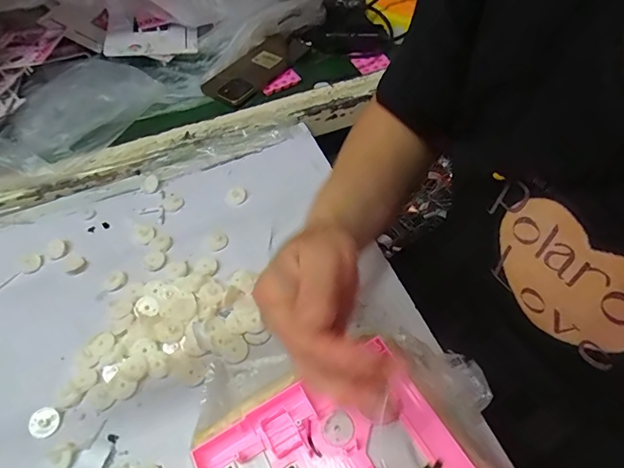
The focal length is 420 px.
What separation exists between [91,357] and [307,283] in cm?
26.5

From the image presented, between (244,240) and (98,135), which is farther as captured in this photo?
(98,135)

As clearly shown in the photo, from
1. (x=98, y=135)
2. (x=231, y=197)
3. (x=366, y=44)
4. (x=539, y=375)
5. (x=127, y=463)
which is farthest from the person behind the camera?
(x=366, y=44)

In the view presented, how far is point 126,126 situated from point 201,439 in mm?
425

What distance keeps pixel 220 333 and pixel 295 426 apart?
0.12 meters

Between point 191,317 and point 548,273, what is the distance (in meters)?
0.30

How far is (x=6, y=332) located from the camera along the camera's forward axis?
0.41 m

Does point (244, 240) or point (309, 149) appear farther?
point (309, 149)

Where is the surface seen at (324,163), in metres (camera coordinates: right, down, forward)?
(0.015, -0.086, 0.515)

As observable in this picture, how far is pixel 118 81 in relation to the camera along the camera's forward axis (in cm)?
62.8

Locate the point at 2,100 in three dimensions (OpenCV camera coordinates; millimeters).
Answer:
(-446, -193, 609)

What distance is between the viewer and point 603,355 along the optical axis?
244 millimetres

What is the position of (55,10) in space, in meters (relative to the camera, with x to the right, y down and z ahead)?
(-0.420, -0.365, 0.690)

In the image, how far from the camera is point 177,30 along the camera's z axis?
0.67 m

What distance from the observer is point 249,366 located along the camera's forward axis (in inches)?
14.73

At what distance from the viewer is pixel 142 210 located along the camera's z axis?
0.49 meters

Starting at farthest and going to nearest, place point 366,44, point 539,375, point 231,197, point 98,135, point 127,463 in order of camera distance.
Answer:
point 366,44 > point 98,135 > point 231,197 > point 539,375 > point 127,463

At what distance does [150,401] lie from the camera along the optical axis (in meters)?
0.36

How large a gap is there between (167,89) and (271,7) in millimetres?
198

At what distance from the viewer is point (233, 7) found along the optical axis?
1.914 ft

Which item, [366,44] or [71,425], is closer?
[71,425]

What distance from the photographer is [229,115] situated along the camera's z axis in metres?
0.57

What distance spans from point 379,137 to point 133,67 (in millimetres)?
461
